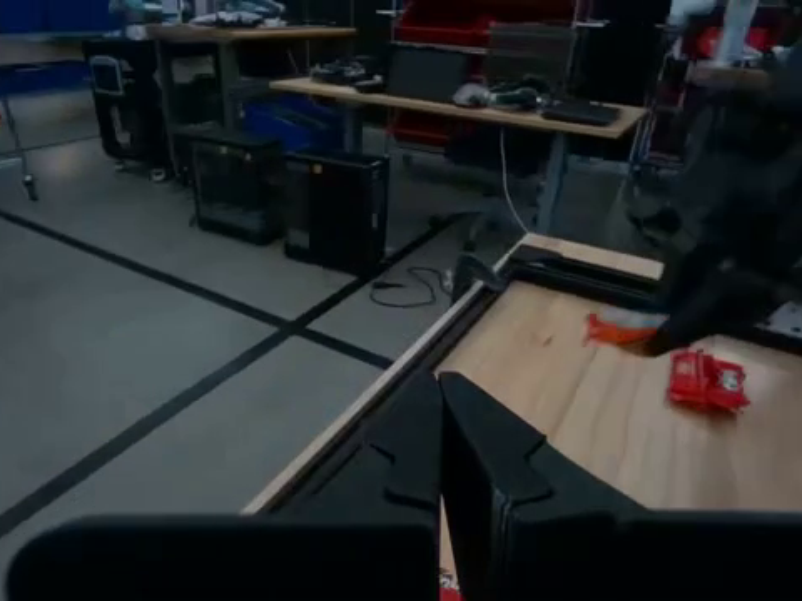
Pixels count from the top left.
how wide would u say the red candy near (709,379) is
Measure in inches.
around 2.7 in
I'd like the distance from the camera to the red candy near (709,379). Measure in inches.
around 20.7 in
